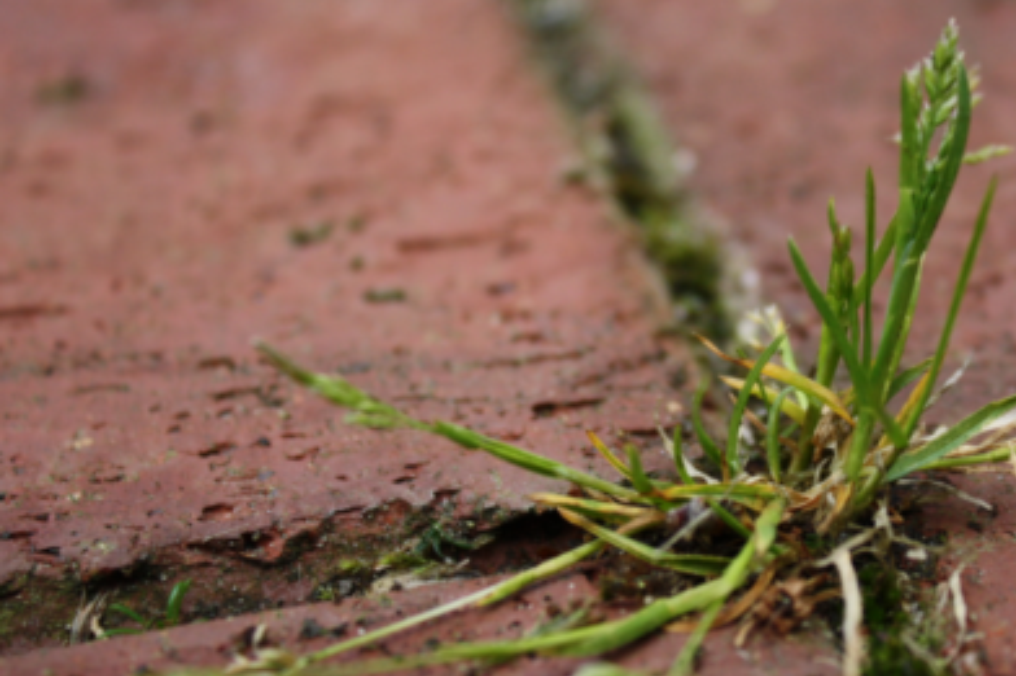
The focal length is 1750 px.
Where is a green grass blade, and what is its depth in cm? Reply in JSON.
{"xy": [436, 428], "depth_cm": 18.7}
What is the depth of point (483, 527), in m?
0.21
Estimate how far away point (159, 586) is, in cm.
20.3
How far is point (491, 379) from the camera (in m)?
0.23
